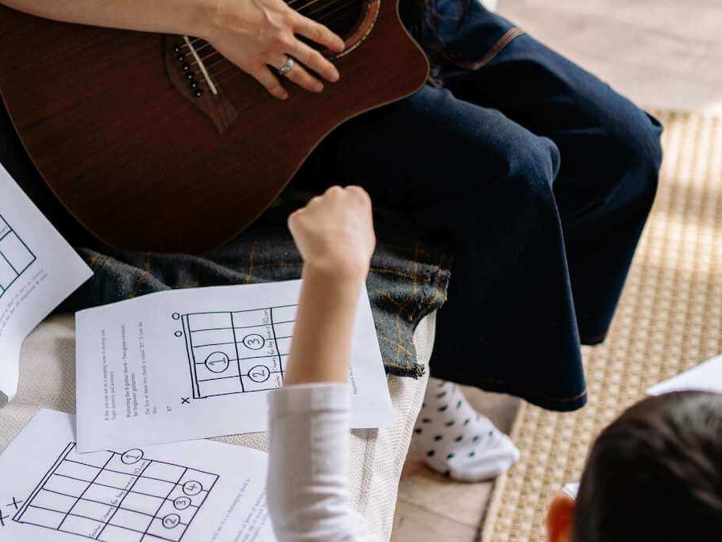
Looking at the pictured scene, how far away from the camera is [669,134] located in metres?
2.43

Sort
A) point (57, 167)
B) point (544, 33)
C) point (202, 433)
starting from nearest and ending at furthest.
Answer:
point (202, 433) < point (57, 167) < point (544, 33)

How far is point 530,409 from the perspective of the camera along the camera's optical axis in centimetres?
184

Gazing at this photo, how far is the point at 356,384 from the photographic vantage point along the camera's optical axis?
1216mm

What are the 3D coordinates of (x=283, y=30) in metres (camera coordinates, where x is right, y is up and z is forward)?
(-0.09, 0.27, 1.34)

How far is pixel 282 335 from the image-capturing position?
1.27m

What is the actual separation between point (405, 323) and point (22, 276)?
43cm

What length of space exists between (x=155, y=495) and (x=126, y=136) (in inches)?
18.7

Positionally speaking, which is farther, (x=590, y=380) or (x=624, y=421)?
(x=590, y=380)

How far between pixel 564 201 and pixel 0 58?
2.47 feet

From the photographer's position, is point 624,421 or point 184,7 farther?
point 184,7

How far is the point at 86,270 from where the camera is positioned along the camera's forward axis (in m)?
1.34

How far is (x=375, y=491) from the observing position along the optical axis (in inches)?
44.5

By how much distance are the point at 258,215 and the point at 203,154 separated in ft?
0.33

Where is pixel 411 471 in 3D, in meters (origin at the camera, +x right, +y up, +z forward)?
(0.07, -0.29, 1.72)

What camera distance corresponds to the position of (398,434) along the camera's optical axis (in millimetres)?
1207

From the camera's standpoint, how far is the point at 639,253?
7.01 ft

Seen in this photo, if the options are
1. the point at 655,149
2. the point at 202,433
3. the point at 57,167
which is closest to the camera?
the point at 202,433

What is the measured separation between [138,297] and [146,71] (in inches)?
10.4

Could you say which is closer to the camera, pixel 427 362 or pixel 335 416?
pixel 335 416

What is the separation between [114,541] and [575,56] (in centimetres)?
189

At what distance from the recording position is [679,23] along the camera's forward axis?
2.79 metres

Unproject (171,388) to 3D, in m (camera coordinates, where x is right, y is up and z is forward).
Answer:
(-0.19, -0.12, 1.20)
